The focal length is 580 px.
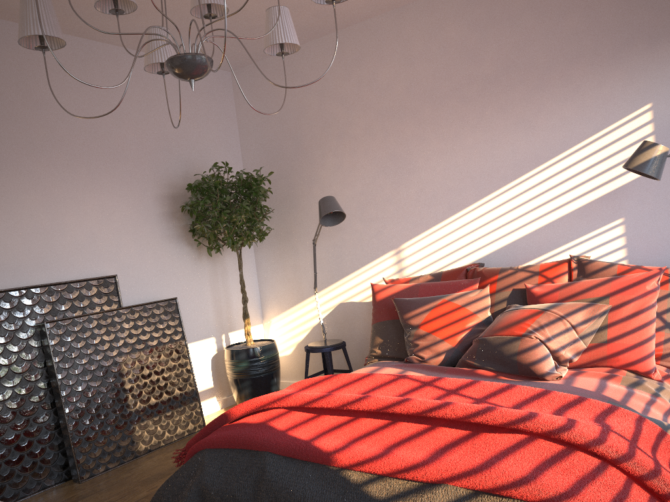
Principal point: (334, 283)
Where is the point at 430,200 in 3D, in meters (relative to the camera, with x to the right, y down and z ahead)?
(0.70, -0.60, 4.23)

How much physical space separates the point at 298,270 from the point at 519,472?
135 inches

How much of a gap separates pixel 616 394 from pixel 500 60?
2347 mm

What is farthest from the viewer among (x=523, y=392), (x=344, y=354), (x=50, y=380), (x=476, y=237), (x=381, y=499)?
(x=344, y=354)

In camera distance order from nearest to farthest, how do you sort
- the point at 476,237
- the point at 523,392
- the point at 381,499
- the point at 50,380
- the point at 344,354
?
the point at 381,499, the point at 523,392, the point at 50,380, the point at 476,237, the point at 344,354

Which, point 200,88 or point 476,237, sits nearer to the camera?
point 476,237

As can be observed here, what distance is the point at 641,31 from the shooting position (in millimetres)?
3337

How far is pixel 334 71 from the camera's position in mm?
4576

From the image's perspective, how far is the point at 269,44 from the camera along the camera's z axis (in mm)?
2452

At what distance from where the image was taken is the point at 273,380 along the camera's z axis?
15.1ft

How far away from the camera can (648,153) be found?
2.88m

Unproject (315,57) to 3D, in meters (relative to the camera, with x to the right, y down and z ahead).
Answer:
(-0.16, -1.81, 4.66)

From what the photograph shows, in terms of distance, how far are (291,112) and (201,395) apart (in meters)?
2.47

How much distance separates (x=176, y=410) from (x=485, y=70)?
3.21 meters

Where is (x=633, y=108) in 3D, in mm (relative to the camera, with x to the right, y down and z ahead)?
(1757, -1028, 3407)

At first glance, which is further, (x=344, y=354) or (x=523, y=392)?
(x=344, y=354)

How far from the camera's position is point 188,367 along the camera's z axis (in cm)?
436

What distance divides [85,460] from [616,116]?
387 cm

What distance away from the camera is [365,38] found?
4378 millimetres

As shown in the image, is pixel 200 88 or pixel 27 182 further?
pixel 200 88

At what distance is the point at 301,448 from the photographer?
2.28 meters

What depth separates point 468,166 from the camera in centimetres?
404

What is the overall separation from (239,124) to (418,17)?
1885mm
